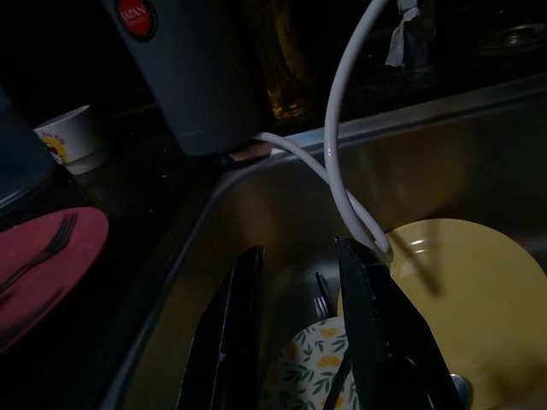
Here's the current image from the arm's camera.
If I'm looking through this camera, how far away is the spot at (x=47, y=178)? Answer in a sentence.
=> In camera coordinates, the spot at (x=47, y=178) has a depth of 50.1 cm.
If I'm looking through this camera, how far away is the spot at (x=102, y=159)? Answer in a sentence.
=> In camera coordinates, the spot at (x=102, y=159) has a depth of 50.0 cm.
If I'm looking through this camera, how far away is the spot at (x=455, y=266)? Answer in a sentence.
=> In camera coordinates, the spot at (x=455, y=266) has a depth of 36.3 cm.
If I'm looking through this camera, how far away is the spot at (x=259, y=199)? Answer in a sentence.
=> In camera coordinates, the spot at (x=259, y=199) has a depth of 39.6 cm.
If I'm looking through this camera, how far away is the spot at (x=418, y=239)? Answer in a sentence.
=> In camera coordinates, the spot at (x=418, y=239) has a depth of 39.8 cm.
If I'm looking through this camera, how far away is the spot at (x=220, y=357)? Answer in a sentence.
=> In camera coordinates, the spot at (x=220, y=357) has a depth of 6.7 cm.
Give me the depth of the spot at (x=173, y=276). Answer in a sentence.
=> The z-distance from the camera to the spot at (x=173, y=276) is 28.1 cm.
